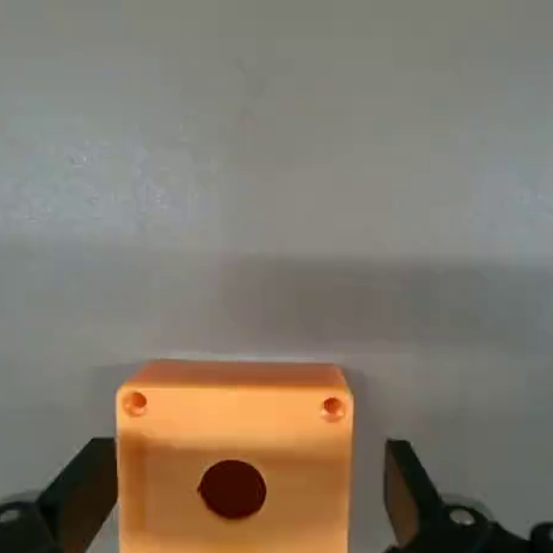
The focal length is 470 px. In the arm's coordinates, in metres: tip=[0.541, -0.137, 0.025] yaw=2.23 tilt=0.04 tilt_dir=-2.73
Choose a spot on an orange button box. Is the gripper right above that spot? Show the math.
Orange button box: at (234, 468)
Where the gripper would land: (253, 447)
Offset right in the picture ~ -0.006 m
Offset up in the picture ~ -0.005 m
Picture right, in the arm's axes = (cos(yaw), sin(yaw)) = (cos(2.23), sin(2.23)) = (-0.612, 0.790)
Picture up, in the arm's axes = (-sin(yaw), cos(yaw)) = (-0.790, -0.612)
Move = offset right * picture right + offset up * picture up = -0.006 * (-0.612, 0.790) + (-0.005) * (-0.790, -0.612) = (0.008, -0.002) m
Goal = tip + move = (0.541, -0.137) + (0.008, -0.002) = (0.549, -0.139) m
Length of the move = sqrt(0.008**2 + (-0.002)**2) = 0.008 m
Lined up (within 0.02 m)? 0.008 < 0.02, so yes
